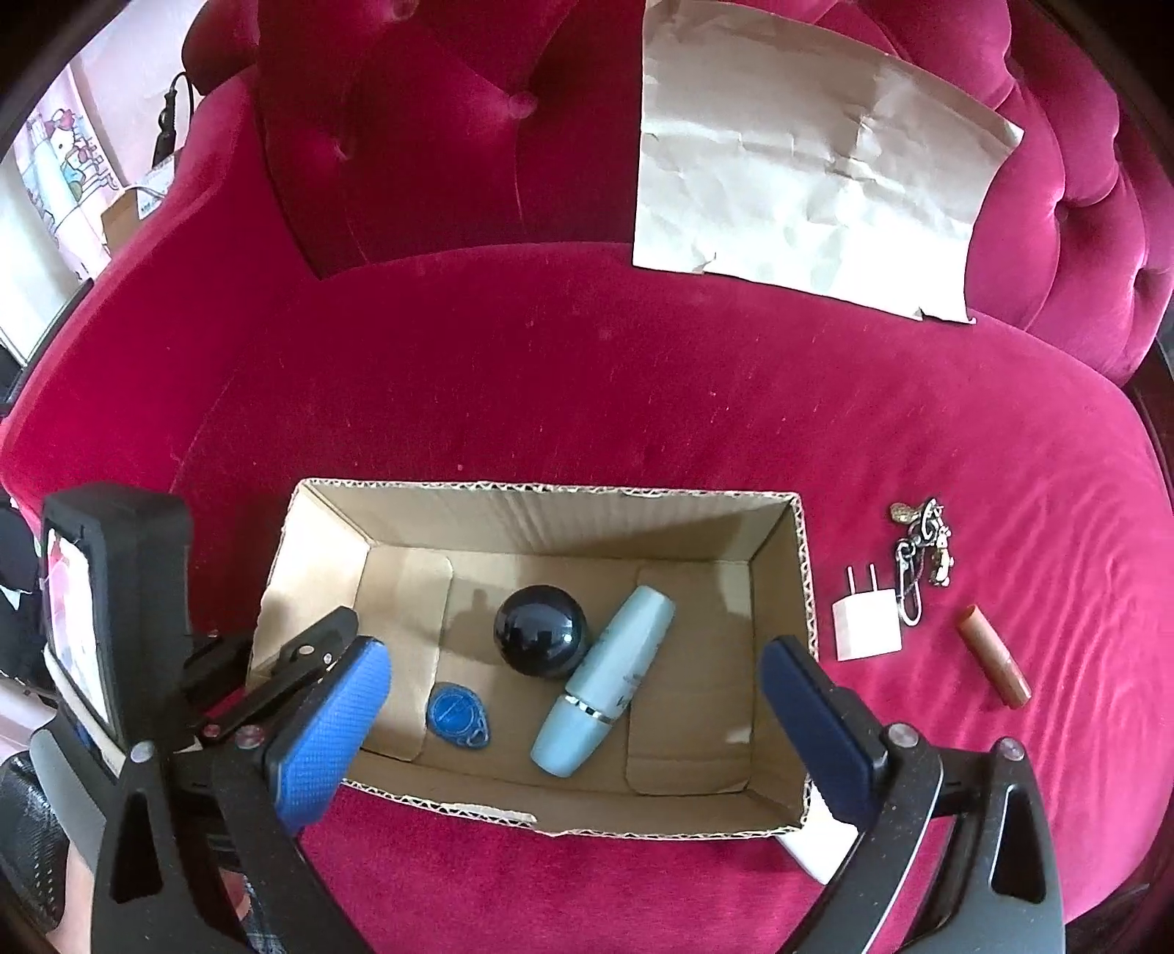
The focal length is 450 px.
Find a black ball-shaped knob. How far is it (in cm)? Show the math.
Pixel: (540, 627)
Endpoints: (494, 631), (586, 631)
Apparent span = 586 - 494 = 92 px
Real span ≈ 3.6 cm
Distance = focal length · real span / apparent span = 450 · 3.6 / 92 = 17.6 cm
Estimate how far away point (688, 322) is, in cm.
27.7
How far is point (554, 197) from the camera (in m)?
0.294
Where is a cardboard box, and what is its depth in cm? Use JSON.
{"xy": [425, 561], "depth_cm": 21.3}
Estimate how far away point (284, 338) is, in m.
0.324
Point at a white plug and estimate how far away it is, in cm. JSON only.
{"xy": [866, 621], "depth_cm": 16.5}
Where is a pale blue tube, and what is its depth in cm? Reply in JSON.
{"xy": [609, 674], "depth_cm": 16.7}
